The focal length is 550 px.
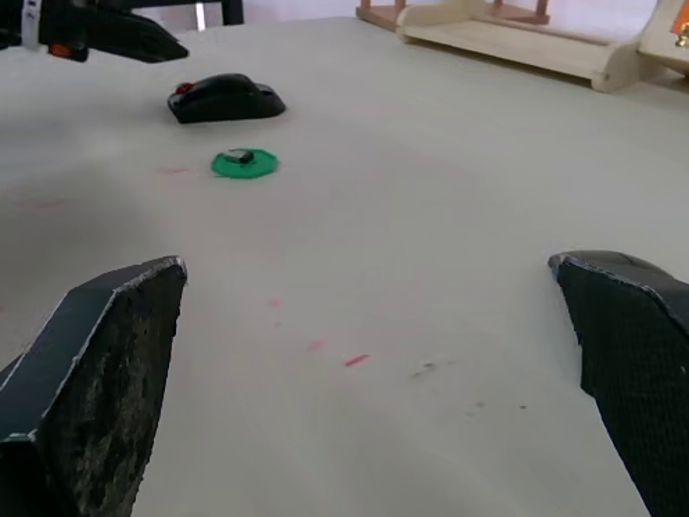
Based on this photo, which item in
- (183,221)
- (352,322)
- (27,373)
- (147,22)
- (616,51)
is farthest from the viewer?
(616,51)

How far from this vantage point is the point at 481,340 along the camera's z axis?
0.240 metres

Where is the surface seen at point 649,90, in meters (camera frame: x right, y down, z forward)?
(0.339, -0.186, 0.605)

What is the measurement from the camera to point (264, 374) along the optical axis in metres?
0.218

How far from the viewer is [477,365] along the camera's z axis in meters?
0.227

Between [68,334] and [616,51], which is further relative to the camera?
[616,51]

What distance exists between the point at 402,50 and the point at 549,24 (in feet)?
1.039

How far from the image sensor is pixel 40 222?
0.312m

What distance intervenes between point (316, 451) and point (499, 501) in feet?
0.199

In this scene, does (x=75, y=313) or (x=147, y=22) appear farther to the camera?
(x=147, y=22)

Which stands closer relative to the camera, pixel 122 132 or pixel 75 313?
pixel 75 313

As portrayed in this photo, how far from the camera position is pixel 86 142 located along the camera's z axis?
0.418m

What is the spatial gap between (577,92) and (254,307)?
49.4cm

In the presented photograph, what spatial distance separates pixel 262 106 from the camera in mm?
479

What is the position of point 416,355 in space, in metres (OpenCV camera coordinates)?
(0.030, 0.041, 0.231)

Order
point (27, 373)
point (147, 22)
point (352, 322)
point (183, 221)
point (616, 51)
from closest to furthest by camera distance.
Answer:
point (27, 373), point (352, 322), point (183, 221), point (147, 22), point (616, 51)

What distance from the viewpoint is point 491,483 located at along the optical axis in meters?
0.179

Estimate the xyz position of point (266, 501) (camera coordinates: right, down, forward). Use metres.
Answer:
(-0.024, 0.076, 0.171)

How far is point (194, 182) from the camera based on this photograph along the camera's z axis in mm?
363

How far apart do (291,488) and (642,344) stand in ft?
0.426

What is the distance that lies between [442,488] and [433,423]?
27mm

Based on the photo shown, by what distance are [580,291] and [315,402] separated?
13.2 cm

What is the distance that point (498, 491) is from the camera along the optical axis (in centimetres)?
17.7
